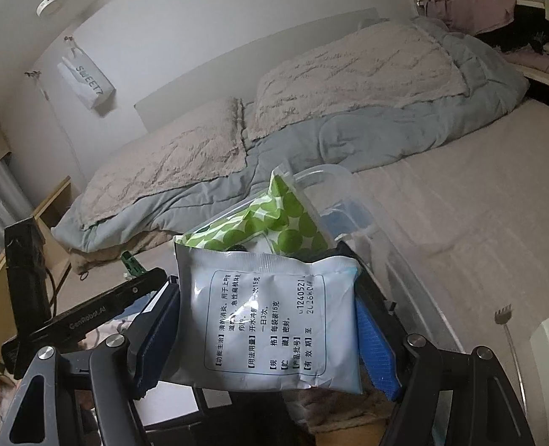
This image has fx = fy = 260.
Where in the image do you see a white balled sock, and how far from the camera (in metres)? Not in view.
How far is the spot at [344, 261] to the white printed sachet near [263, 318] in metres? 0.047 m.
